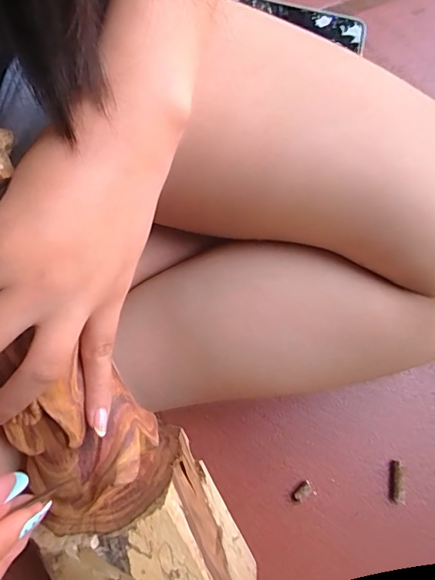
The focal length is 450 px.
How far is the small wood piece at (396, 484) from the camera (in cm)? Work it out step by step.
Edges: (395, 459), (397, 504)
Actual span ≈ 3.5 cm
Span in pixels = √((397 − 395)² + (504 − 459)²) = 45 px
Depth = focal length × actual span / span in pixels = 450 × 3.5 / 45 = 35.0 cm
